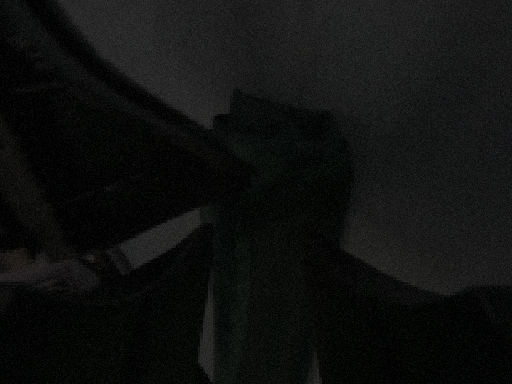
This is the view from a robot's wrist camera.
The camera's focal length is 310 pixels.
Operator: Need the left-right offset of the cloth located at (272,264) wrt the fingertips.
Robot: 0.009 m right
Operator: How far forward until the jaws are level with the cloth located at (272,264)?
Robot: around 0.008 m
